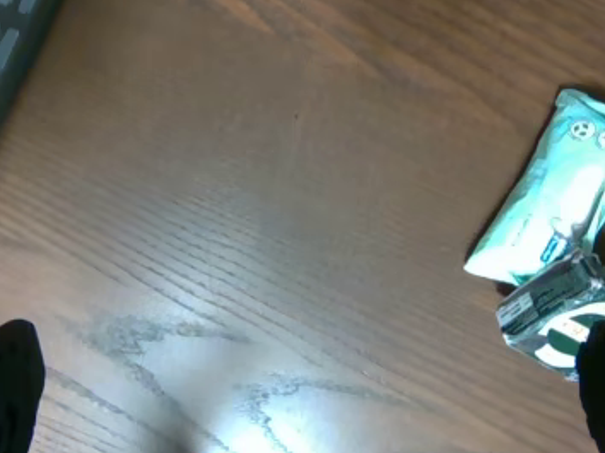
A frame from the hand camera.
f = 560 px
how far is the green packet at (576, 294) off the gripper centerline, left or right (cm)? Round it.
The lateral offset of the green packet at (576, 294) from the gripper fingertips is 14 centimeters right.
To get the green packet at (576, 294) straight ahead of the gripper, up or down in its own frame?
In the gripper frame, the vertical direction toward the green packet at (576, 294) is down.
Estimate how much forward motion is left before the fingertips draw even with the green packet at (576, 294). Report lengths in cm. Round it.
Moving straight along its axis, the tool tip reaches the level of the green packet at (576, 294) after 16 centimeters.
